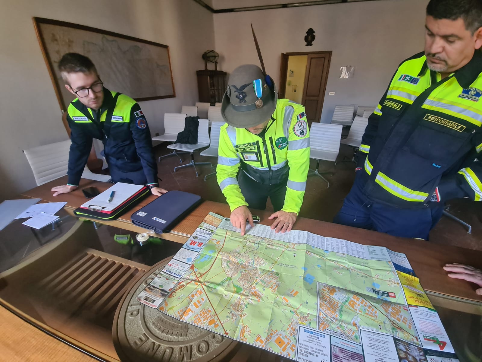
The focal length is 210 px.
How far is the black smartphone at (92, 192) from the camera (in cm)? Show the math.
Edges: (84, 195), (97, 188)
Actual size across the line of sight ≈ 8.9 cm
Size in pixels = √((97 - 84)² + (195 - 188)²) = 15 px
Distance from the camera = focal length × actual size / size in pixels = 210 × 8.9 / 15 = 124.6 cm
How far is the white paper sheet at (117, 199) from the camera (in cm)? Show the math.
Edges: (79, 207), (146, 187)
Actual size across the line of sight ≈ 38.0 cm
Size in pixels = √((146 - 79)² + (207 - 187)²) = 70 px
Distance from the camera = focal length × actual size / size in pixels = 210 × 38.0 / 70 = 114.0 cm
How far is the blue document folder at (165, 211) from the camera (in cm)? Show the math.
Edges: (142, 227), (194, 194)
Actual size across the line of sight ≈ 29.9 cm
Size in pixels = √((194 - 142)² + (227 - 194)²) = 62 px
Distance from the camera = focal length × actual size / size in pixels = 210 × 29.9 / 62 = 101.3 cm
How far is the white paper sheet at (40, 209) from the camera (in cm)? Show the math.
Edges: (15, 218), (66, 202)
Actual size across the line of sight ≈ 28.0 cm
Size in pixels = √((66 - 15)² + (218 - 202)²) = 53 px
Distance from the camera = focal length × actual size / size in pixels = 210 × 28.0 / 53 = 110.9 cm
